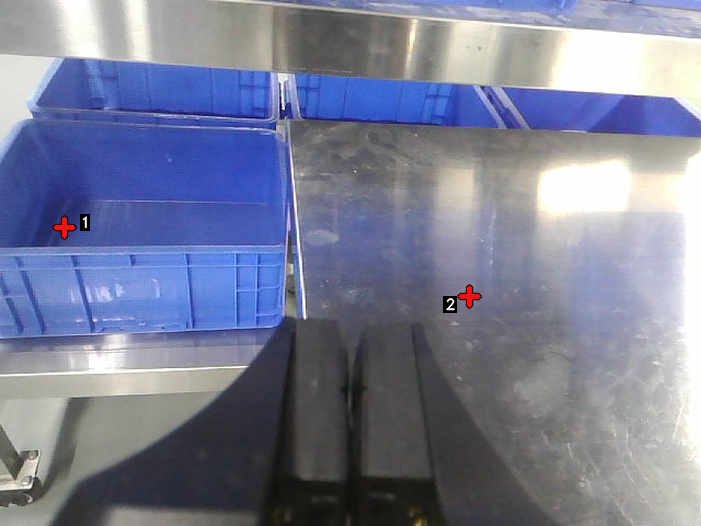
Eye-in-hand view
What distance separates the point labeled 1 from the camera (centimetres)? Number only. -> 100.2
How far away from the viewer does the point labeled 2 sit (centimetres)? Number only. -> 37.8
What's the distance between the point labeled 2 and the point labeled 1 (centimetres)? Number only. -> 87.1
